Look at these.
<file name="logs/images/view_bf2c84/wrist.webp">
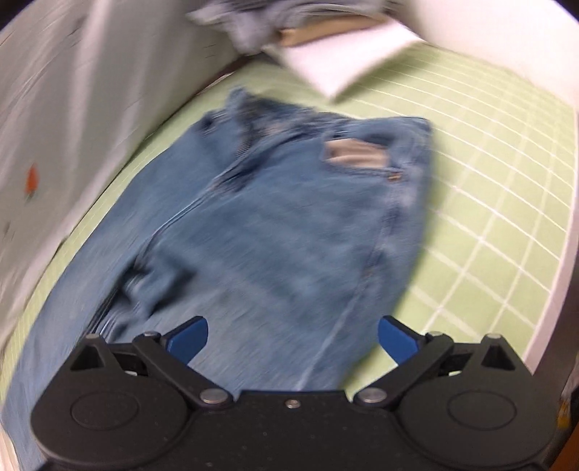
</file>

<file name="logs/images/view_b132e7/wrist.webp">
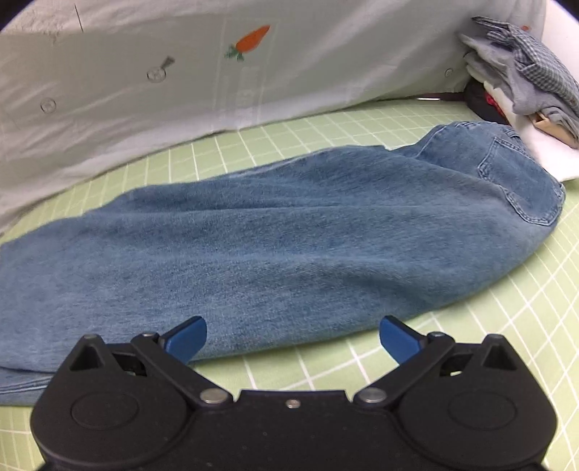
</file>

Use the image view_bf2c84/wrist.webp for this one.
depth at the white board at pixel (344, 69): 11.9 inches
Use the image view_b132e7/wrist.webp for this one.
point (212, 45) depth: 10.8 inches
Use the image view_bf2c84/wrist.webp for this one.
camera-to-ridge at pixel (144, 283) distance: 8.8 inches
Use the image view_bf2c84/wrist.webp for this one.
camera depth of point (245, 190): 10.2 inches
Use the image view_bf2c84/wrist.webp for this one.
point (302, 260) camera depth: 8.0 inches
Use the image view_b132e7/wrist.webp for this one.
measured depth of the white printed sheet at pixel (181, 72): 11.7 inches
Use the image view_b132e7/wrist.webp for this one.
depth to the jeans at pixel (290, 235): 8.9 inches
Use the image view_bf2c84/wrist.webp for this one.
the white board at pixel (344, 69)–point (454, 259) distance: 11.2 inches
